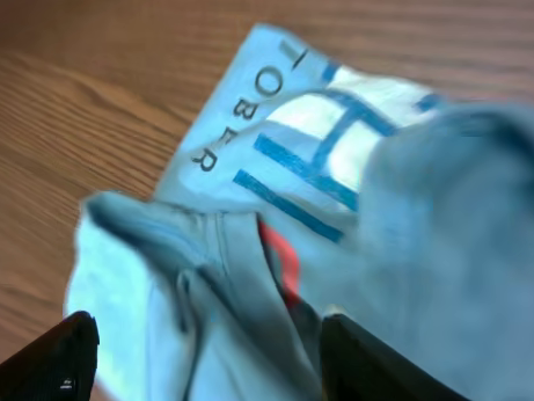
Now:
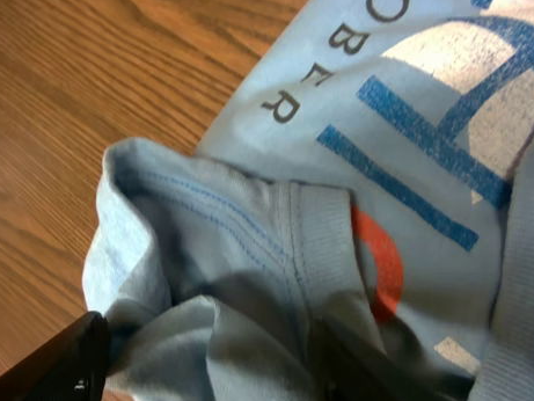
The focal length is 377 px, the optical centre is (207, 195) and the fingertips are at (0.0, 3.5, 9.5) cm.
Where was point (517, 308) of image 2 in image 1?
[370, 278]
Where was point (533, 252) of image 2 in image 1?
[376, 237]
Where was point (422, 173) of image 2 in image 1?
[305, 195]
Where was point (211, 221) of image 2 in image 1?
[163, 247]
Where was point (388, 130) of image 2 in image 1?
[279, 168]
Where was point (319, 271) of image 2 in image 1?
[241, 271]
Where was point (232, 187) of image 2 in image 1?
[176, 220]
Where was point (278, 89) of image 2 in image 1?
[203, 147]
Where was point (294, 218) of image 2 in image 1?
[220, 236]
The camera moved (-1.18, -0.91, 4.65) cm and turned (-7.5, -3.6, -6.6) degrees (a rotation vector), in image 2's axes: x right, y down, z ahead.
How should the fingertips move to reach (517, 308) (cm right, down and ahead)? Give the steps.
Same point in image 1: (370, 278)
Lens distortion: small
Without the rotation = (370, 278) rotated by (7.5, 3.6, 6.6) degrees = (387, 249)
Shift in x = 387 - 517 = -130 px
Pixels from centre = 387 - 207 = 180 px
Depth = (focal length × move right - pixels from centre × move ahead) / shift = (377 × (-1.18) - 180 × 4.65) / (-130) = (-444.86 - 837) / (-130) = -1281.86 / (-130) = 9.9 cm
Right of the camera = (x - centre x) × depth / focal length = (517 - 207) × 9.9 / 377 = 8.1 cm
Down from the camera = (y - centre y) × depth / focal length = (308 - 195) × 9.9 / 377 = 3.0 cm
Offset = (right, down, depth) - fingertips = (8.1, 3.0, 9.9) - (0.0, 3.5, 9.5) = (8.1, -0.5, 0.4) cm
Would the fingertips close on that exact spot? no
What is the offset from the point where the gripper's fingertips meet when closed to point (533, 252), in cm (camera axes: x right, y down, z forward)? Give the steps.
Same point in image 1: (376, 237)
Lens distortion: small
Without the rotation = (376, 237) rotated by (7.5, 3.6, 6.6) degrees = (400, 209)
Shift in x = 400 - 533 = -133 px
Pixels from centre = 400 - 207 = 193 px
Depth = (focal length × move right - pixels from centre × move ahead) / shift = (377 × (-1.18) - 193 × 4.65) / (-133) = (-444.86 - 897.45) / (-133) = -1342.31 / (-133) = 10.1 cm
Right of the camera ≈ 8.9 cm
Down from the camera ≈ 1.5 cm
Offset = (right, down, depth) - fingertips = (8.9, 1.5, 10.1) - (0.0, 3.5, 9.5) = (8.9, -2.0, 0.6) cm
Would the fingertips close on that exact spot? no
